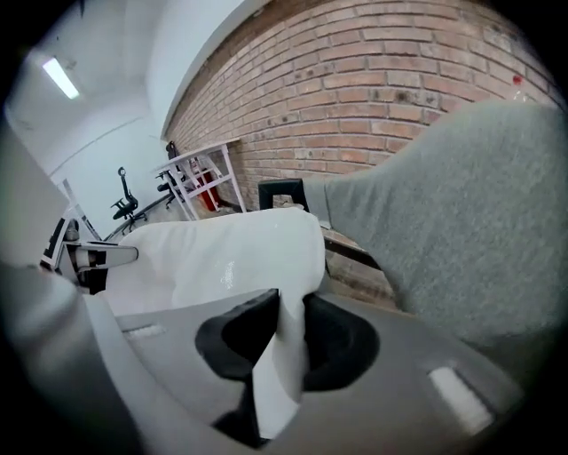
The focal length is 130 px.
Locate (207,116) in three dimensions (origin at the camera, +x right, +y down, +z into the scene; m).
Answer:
(-0.703, -0.949, 0.899)

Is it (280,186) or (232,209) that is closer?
(280,186)

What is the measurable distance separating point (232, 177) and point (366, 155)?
839 mm

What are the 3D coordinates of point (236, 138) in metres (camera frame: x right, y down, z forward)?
(-0.346, -0.593, 0.807)

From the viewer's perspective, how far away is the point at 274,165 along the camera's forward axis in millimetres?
790

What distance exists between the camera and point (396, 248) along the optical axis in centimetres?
16.0

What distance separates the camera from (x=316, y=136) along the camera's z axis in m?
0.533

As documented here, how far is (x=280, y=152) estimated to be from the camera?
0.702 m

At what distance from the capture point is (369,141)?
0.413 metres

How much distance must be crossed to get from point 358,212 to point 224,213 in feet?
5.216

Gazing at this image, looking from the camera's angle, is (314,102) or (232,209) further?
(232,209)

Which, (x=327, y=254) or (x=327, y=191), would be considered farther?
(x=327, y=254)

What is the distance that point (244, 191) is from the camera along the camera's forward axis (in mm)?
1195

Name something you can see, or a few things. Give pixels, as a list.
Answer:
- cushion (222,252)

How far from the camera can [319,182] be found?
0.855 feet

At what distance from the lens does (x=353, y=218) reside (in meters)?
0.239

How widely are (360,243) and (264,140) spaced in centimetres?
76.4

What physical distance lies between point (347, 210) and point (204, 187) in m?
0.860
